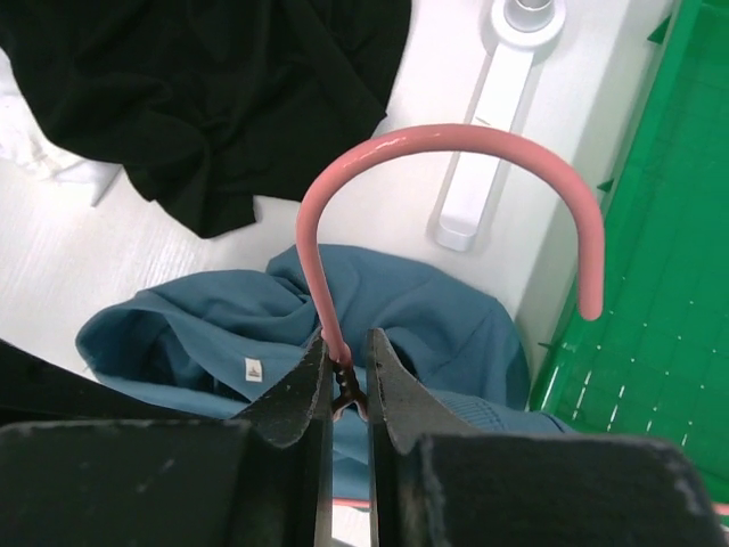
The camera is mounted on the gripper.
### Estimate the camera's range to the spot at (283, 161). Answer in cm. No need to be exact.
The depth is 35 cm.

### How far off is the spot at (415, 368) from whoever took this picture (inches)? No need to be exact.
I'd say 12 in.

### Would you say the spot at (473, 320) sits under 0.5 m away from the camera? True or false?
True

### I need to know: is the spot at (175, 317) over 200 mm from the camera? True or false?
True

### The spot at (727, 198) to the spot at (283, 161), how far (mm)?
That's roughly 336 mm.

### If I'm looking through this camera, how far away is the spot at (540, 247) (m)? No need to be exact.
I'd estimate 0.34 m.

